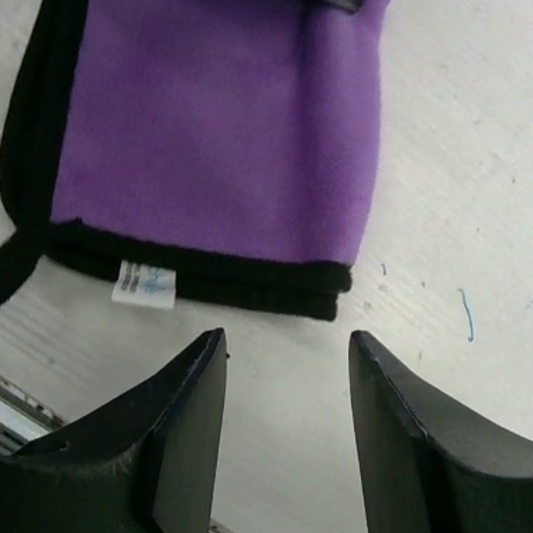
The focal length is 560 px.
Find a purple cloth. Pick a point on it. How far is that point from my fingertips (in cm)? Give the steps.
Where the fingertips would meet: at (286, 345), depth ≈ 14.9 cm
Purple cloth: at (226, 114), depth ≈ 21.4 cm
Forward = object depth - fingertip depth = 21.4 - 14.9 = 6.5 cm
Right of the fingertips ≈ -2.4 cm
Down from the fingertips ≈ -8.1 cm
Total distance = √(forward² + right² + down²) = √(6.5² + (-2.4)² + (-8.1)²) = 10.7 cm
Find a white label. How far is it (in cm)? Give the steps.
Location: (147, 286)
Opposite edges: (117, 281), (176, 291)
Size in the image = √((176 - 117)² + (291 - 281)²) = 60 px
True size ≈ 2.2 cm
Depth = focal length · true size / size in the image = 560 · 2.2 / 60 = 20.5 cm
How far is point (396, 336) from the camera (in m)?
0.243
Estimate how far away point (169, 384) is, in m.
0.103
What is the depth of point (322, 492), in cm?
23.4
